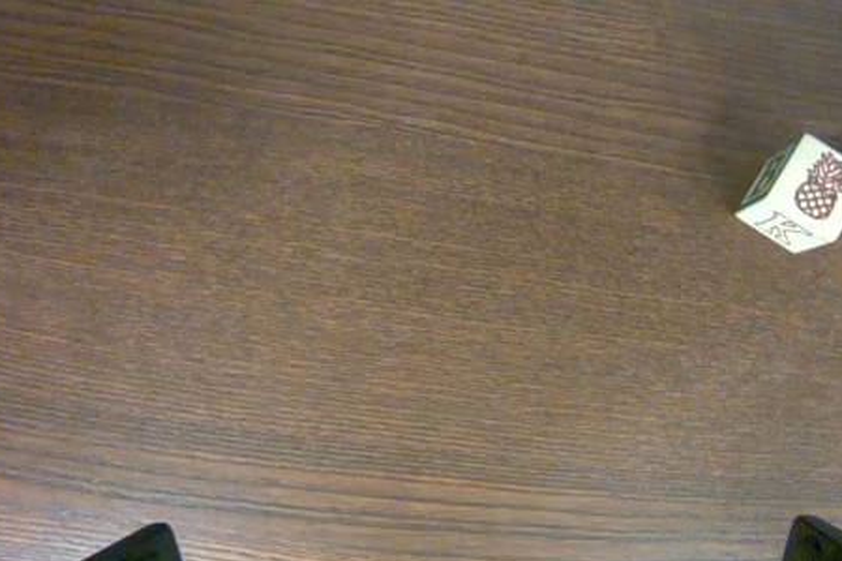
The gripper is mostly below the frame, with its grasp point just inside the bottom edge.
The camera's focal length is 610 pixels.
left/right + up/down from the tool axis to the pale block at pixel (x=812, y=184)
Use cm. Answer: 12.1 centimeters right; 2.5 centimeters up
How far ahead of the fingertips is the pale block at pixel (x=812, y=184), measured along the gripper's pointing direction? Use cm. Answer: 15.6 centimeters
